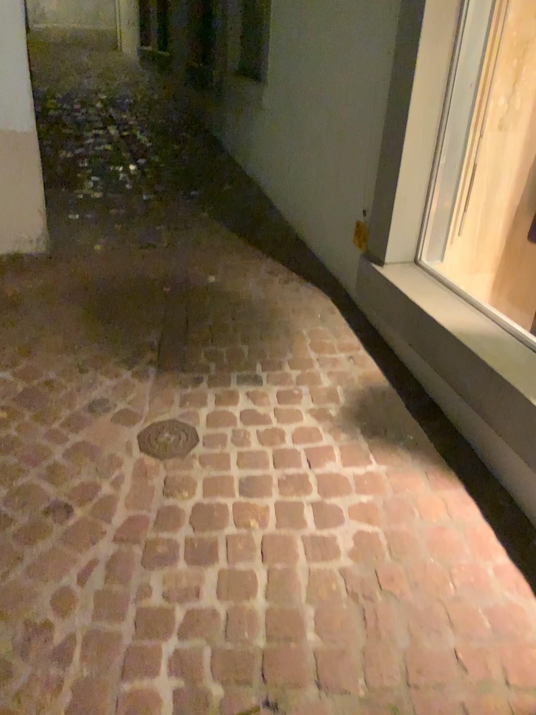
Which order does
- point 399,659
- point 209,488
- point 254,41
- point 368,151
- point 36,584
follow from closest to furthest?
point 399,659 → point 36,584 → point 209,488 → point 368,151 → point 254,41

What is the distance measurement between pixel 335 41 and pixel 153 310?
1498 mm

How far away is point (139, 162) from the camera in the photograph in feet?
14.9

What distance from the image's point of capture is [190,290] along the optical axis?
2805mm

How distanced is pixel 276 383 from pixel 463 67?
53.8 inches

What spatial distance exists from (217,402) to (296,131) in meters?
1.96

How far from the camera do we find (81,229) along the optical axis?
331 cm

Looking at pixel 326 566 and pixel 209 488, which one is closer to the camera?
pixel 326 566

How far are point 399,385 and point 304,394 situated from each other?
0.37m

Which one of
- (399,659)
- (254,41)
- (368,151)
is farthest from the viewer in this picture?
(254,41)

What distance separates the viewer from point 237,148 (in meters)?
4.65

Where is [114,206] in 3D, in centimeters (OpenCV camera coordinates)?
(-95, -89, 370)

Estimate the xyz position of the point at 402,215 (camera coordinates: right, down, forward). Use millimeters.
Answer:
(544, -542, 2387)

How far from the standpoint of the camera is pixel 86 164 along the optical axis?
14.3 feet

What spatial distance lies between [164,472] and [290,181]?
2273 mm

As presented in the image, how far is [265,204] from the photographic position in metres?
3.92

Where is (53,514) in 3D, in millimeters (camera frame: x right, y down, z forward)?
(-578, 443, 1600)

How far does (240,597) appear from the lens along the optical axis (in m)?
1.43

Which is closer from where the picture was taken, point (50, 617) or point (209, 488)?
point (50, 617)

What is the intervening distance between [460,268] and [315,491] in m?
1.39

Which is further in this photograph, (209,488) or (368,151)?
(368,151)

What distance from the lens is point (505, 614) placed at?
1.43m

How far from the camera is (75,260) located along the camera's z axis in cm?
294
